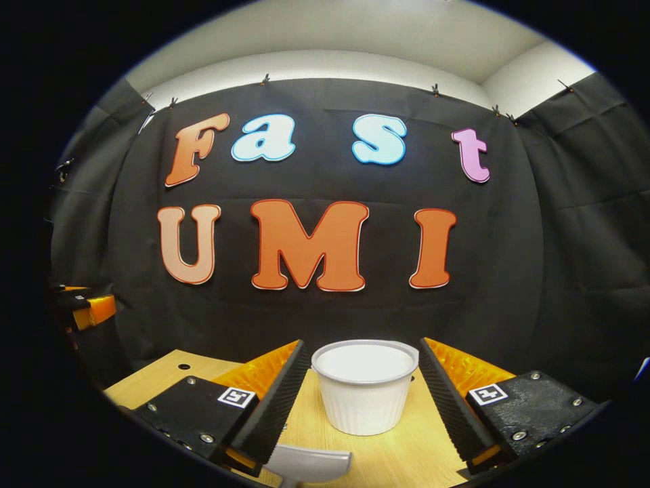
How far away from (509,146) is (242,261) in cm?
158.2

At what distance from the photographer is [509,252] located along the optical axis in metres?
0.747

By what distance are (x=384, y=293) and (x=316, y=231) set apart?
35.8 centimetres

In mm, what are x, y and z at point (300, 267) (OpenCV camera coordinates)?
(-87, 93, 767)

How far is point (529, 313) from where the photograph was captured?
27.06 inches

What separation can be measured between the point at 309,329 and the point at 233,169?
769mm

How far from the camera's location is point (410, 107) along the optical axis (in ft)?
2.748

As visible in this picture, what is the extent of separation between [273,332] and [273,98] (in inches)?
46.82

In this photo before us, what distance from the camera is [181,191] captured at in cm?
75.8

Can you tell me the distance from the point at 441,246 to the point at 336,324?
0.526m

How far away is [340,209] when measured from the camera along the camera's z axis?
0.784 meters

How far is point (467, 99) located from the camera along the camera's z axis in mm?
887

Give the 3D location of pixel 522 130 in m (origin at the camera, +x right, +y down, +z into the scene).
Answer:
(1.274, -0.913, 0.800)

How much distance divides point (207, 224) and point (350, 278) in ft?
1.951

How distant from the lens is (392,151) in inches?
31.85

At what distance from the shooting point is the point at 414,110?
83.5cm

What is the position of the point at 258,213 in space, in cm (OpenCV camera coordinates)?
(-24.6, -12.5, 77.4)

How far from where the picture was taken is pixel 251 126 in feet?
2.648
